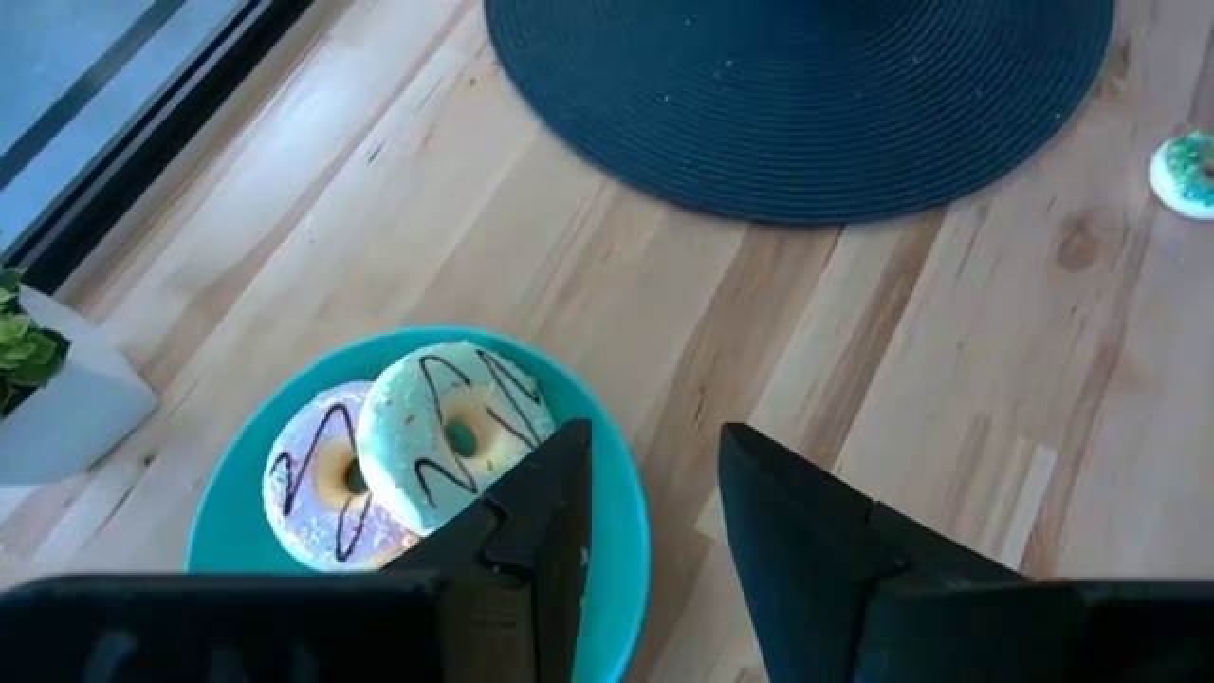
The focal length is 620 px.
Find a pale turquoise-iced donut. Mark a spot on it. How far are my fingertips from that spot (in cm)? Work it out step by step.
Where the fingertips would meet: at (667, 455), depth ≈ 11.0 cm
Pale turquoise-iced donut: at (452, 418), depth ≈ 25.6 cm
Ahead = object depth - fingertip depth = 25.6 - 11.0 = 14.6 cm
Right of the fingertips ≈ -7.6 cm
Down from the fingertips ≈ 1.0 cm
Distance = √(ahead² + right² + down²) = √(14.6² + (-7.6)² + 1.0²) = 16.5 cm
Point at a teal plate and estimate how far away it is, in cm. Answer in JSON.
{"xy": [234, 547], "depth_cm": 26.6}
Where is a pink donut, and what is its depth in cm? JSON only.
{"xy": [334, 528], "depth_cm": 25.4}
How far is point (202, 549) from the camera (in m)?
0.261
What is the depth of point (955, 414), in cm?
29.1
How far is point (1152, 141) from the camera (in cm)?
33.5
